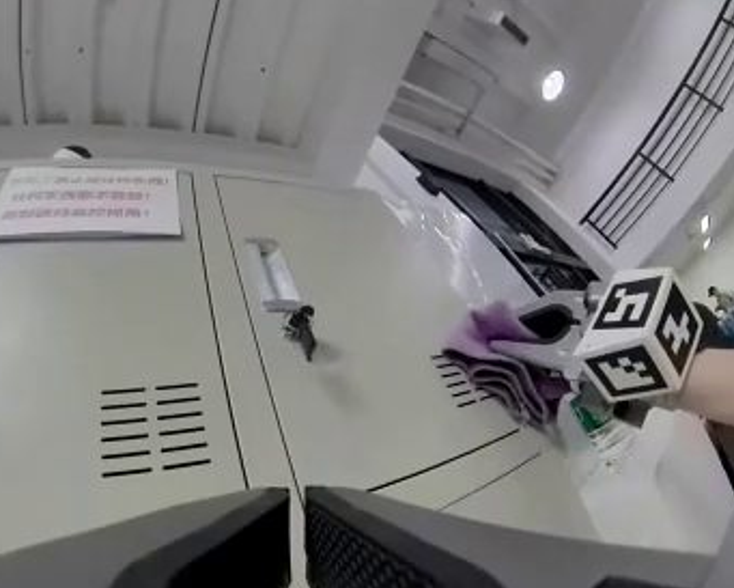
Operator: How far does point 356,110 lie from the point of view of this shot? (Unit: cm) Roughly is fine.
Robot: 128 cm
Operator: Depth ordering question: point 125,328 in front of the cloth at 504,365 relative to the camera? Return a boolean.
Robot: true
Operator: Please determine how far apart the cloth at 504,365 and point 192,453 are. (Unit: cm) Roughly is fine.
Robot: 31 cm
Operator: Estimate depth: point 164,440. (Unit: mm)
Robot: 163 mm
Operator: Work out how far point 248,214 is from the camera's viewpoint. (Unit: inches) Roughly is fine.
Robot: 15 in
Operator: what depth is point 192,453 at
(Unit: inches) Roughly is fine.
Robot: 7 in
